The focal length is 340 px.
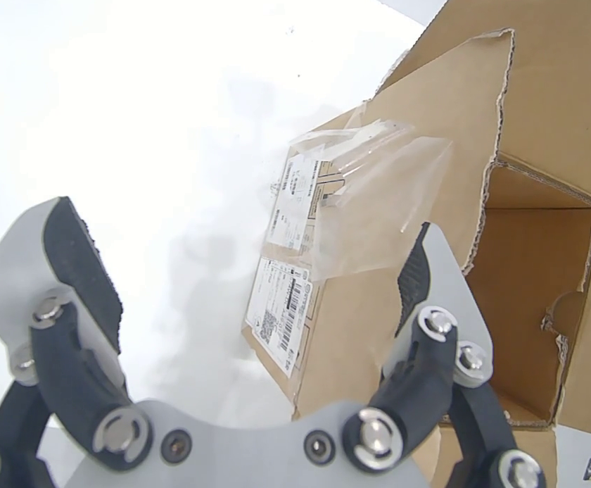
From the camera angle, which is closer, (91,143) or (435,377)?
(435,377)

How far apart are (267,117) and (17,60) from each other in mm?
267

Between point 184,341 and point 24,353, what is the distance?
0.32 metres

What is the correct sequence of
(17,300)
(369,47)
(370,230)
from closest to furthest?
(17,300)
(370,230)
(369,47)

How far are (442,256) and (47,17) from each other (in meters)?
0.41

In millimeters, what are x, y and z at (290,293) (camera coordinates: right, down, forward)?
(-5, 41, 284)

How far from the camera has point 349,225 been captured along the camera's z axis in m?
0.22

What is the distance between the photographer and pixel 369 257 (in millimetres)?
196

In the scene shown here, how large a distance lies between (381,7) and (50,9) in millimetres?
400

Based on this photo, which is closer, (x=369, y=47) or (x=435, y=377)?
(x=435, y=377)

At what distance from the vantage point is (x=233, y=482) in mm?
59

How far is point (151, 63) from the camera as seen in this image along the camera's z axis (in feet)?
1.07

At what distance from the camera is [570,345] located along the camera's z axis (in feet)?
1.28

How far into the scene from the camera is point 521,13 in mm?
192

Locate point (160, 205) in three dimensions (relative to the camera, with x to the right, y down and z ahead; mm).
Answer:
(-146, -41, 347)

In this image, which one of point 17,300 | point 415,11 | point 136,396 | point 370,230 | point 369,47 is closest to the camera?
point 17,300

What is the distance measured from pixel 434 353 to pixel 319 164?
218 millimetres

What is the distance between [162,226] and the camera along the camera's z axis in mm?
351

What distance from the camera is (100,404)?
0.217 ft

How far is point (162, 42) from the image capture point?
1.072ft

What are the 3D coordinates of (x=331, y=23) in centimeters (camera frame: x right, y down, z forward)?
(4.7, -27.6, 40.1)

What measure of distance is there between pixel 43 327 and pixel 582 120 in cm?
35.4

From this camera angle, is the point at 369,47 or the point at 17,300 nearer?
the point at 17,300
